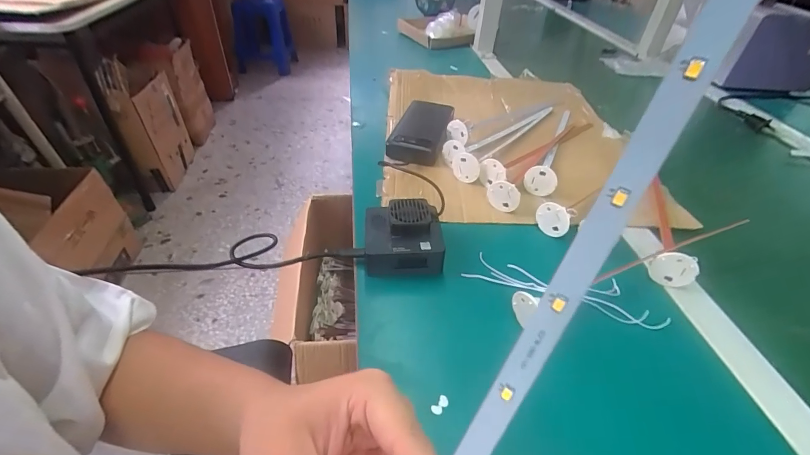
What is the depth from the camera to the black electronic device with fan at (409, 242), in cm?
38.1
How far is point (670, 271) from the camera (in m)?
0.356
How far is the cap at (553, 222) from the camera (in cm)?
40.9
